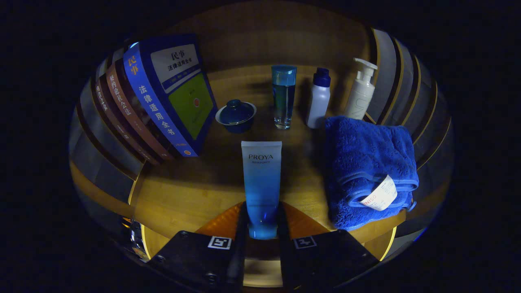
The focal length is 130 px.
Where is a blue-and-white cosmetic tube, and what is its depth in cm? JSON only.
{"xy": [257, 181], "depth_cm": 11.2}
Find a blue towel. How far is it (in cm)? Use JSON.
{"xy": [369, 149], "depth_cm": 11.7}
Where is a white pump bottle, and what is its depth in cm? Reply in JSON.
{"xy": [362, 90], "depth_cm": 15.7}
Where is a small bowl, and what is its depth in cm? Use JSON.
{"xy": [236, 127], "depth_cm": 22.8}
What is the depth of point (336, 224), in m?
0.112
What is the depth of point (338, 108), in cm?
29.2
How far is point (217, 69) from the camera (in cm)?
23.0
